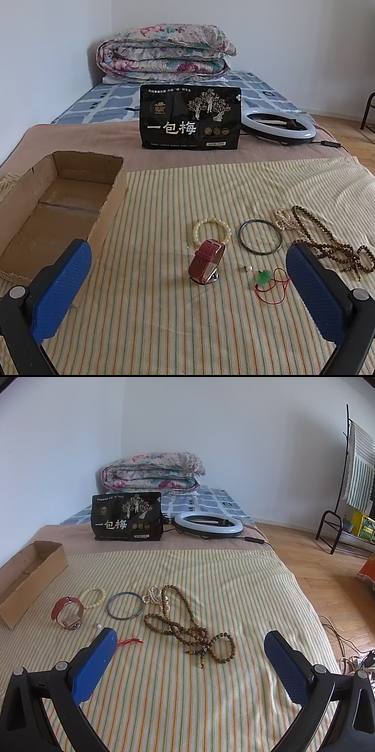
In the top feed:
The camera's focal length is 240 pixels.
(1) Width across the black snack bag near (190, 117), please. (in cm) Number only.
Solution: 15
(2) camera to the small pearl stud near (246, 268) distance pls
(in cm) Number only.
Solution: 29
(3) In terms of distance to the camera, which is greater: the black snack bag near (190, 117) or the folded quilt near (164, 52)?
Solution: folded quilt
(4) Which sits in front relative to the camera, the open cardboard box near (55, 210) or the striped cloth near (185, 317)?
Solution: striped cloth
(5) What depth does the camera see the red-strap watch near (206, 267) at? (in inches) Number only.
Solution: 10
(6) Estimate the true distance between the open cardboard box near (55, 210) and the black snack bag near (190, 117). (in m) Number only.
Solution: 0.35
